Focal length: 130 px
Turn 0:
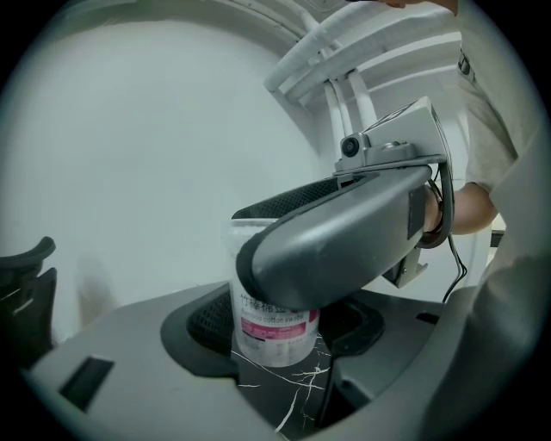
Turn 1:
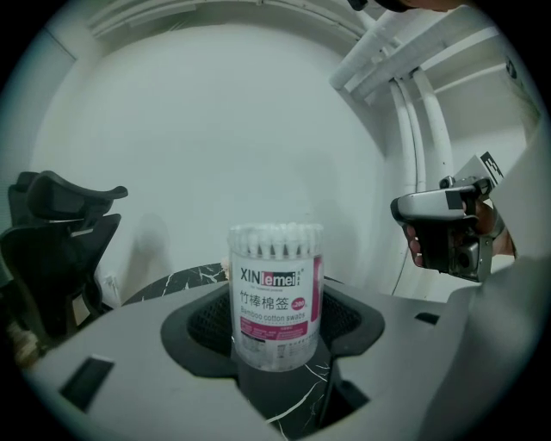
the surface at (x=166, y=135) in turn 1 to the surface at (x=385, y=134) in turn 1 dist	168 centimetres.
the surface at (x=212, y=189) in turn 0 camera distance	59 centimetres.
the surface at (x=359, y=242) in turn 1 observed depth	84 centimetres.
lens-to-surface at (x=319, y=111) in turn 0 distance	105 centimetres.
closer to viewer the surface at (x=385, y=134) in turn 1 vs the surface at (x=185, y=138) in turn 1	The surface at (x=185, y=138) in turn 1.
